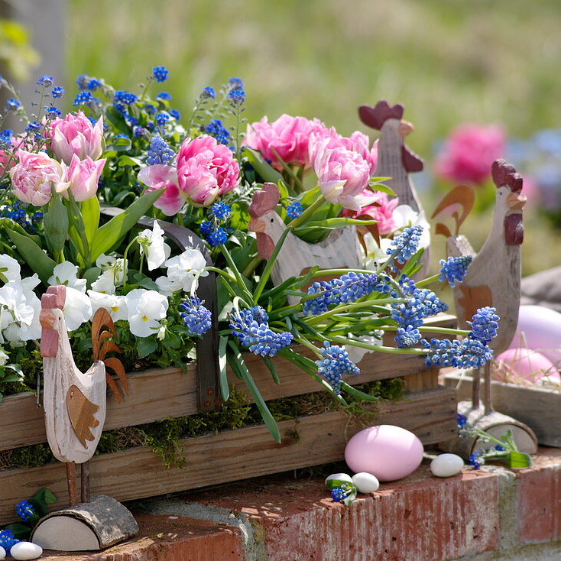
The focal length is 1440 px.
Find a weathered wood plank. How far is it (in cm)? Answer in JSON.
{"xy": [199, 463], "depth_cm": 103.2}
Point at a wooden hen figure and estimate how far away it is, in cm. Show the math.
Location: (78, 429)
Edge pixels: (63, 285), (85, 547)
Size in pixels = √((85 - 63)² + (547 - 285)²) = 263 px
Real size ≈ 17.3 cm
Depth = focal length · real size / size in pixels = 1440 · 17.3 / 263 = 94.7 cm
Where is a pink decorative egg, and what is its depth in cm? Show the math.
Location: (384, 452)
Edge pixels: (345, 452), (423, 453)
Size in pixels = √((423 - 345)² + (453 - 452)²) = 78 px
Real size ≈ 5.8 cm
Depth = focal length · real size / size in pixels = 1440 · 5.8 / 78 = 107.1 cm
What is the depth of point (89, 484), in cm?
98.8
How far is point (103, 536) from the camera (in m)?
0.949
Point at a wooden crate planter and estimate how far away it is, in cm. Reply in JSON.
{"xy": [25, 423], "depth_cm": 96.5}
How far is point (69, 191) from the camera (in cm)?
99.1
